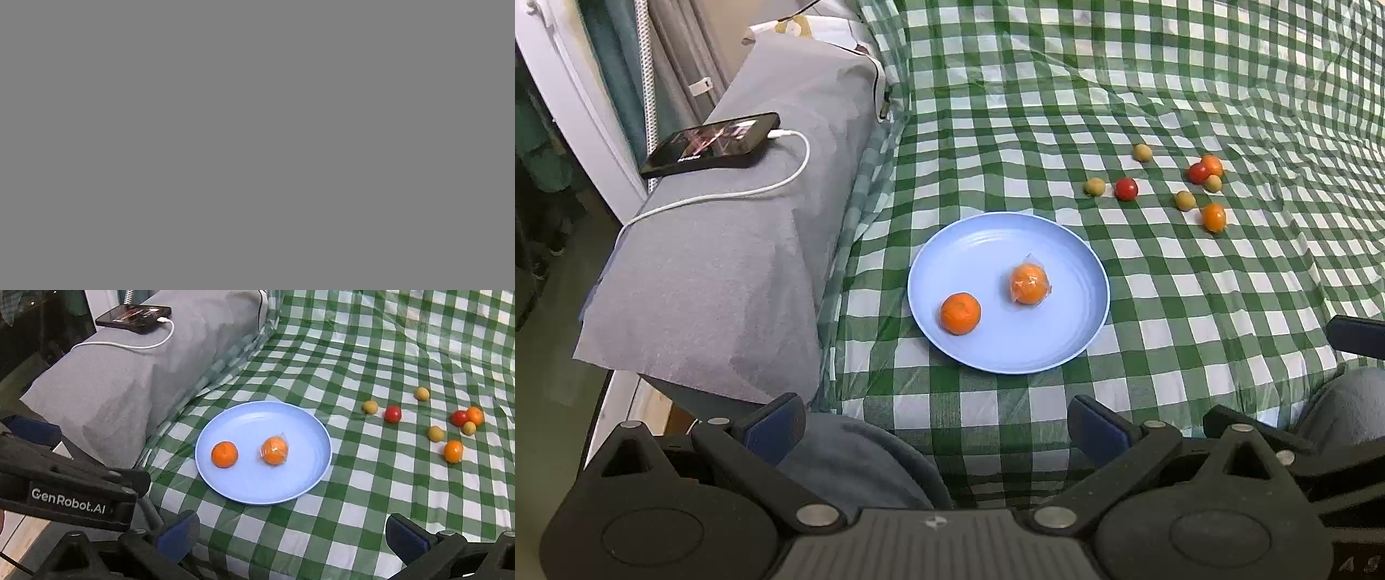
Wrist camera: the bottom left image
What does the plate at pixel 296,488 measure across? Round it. 0.20 metres.
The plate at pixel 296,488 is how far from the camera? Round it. 0.39 metres.
